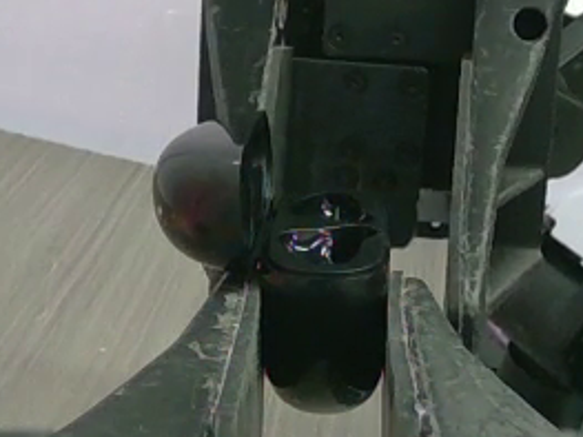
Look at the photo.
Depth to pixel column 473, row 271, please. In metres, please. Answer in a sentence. It's 0.16 m away.
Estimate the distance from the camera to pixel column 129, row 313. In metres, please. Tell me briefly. Around 0.62 m.
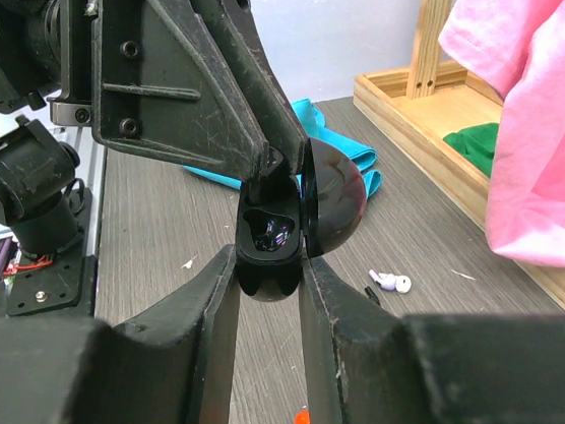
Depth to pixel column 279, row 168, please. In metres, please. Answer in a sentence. It's 0.13 m away.
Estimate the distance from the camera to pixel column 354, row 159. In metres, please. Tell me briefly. Around 0.56 m.
